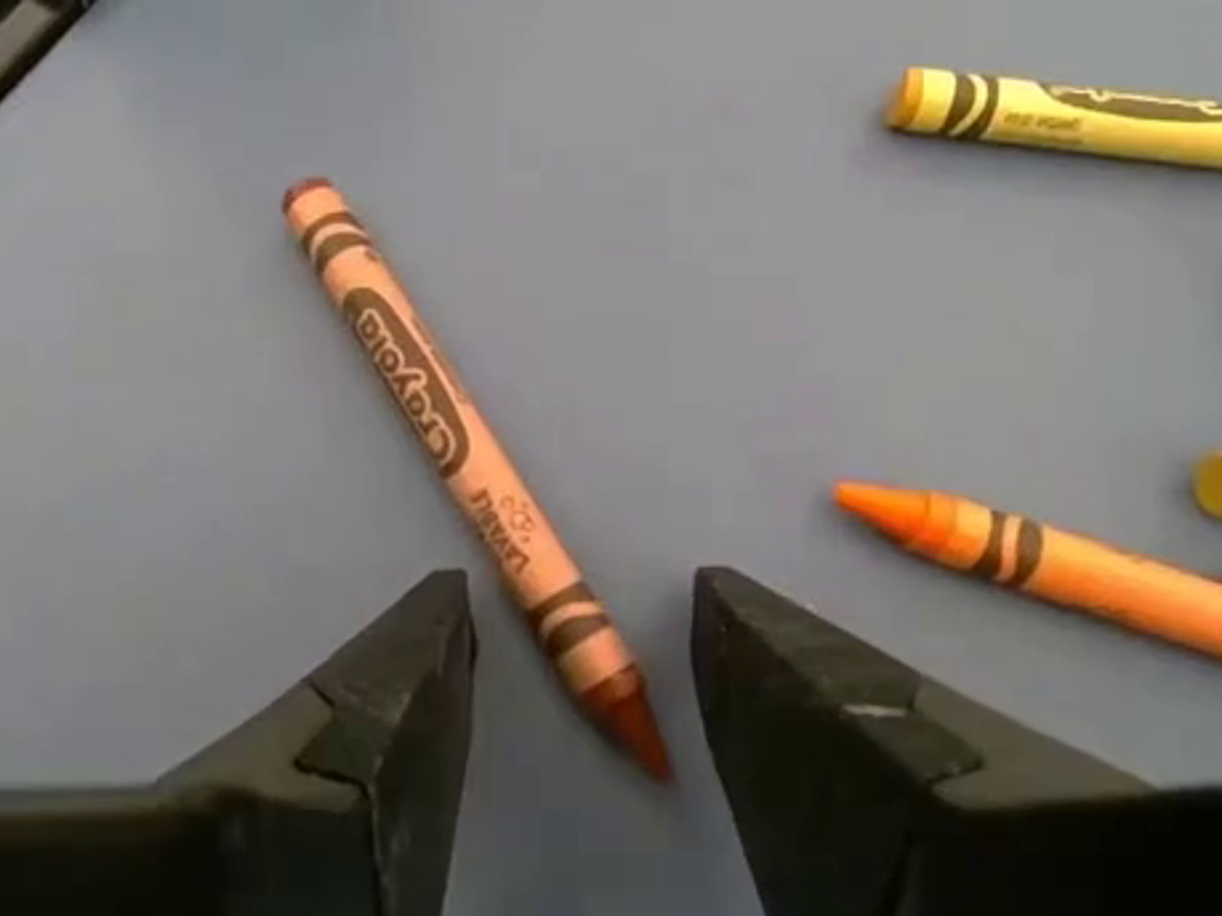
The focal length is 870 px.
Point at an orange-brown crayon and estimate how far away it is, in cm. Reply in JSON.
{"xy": [584, 643], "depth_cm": 9.3}
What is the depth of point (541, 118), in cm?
12.0
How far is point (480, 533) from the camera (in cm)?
9.9
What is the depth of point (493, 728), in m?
0.10
